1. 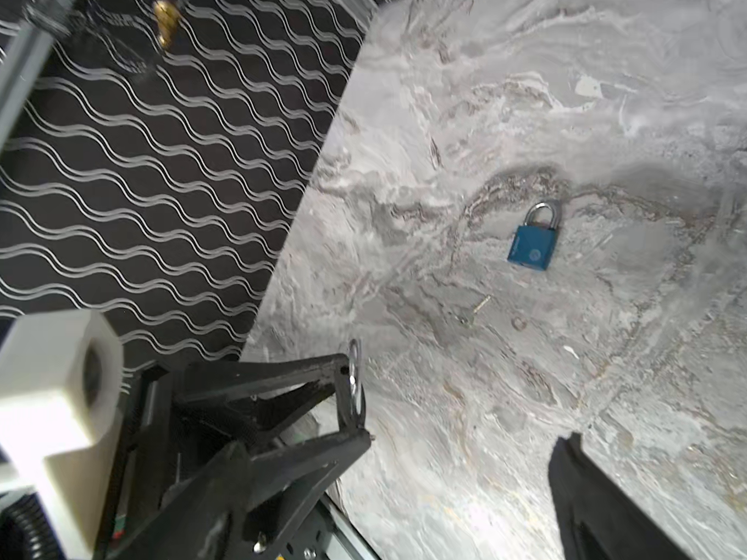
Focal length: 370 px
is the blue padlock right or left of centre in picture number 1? Right
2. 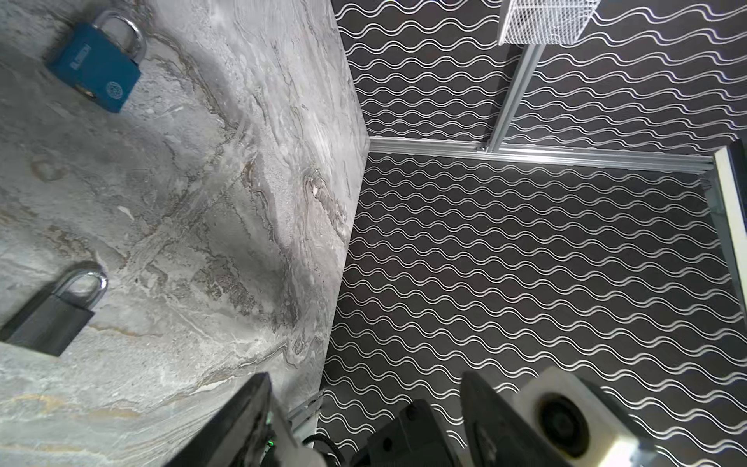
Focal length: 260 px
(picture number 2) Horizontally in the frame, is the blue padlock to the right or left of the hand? Left
